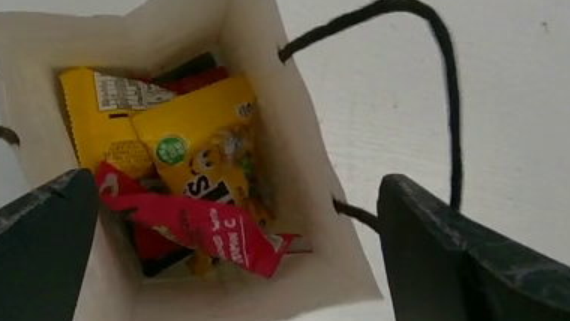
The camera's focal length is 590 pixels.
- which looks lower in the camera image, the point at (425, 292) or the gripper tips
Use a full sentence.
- The point at (425, 292) is lower in the camera image.
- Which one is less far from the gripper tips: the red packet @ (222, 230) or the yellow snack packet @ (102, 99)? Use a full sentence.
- Checking the red packet @ (222, 230) against the yellow snack packet @ (102, 99), the one nearer my gripper is the red packet.
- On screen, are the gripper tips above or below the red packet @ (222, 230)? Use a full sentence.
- The gripper tips appear above the red packet @ (222, 230) in the image.
